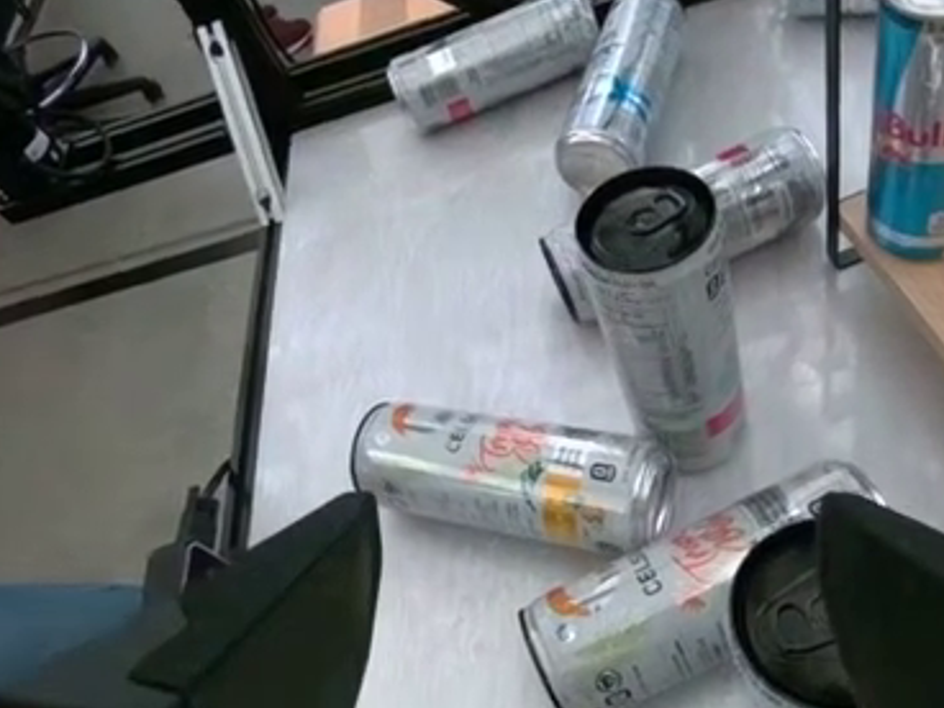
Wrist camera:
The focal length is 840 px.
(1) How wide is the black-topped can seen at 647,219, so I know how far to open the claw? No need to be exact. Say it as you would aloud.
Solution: five centimetres
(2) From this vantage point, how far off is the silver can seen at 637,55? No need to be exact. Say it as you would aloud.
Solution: fifty-four centimetres
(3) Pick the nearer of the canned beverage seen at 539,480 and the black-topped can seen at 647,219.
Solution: the black-topped can
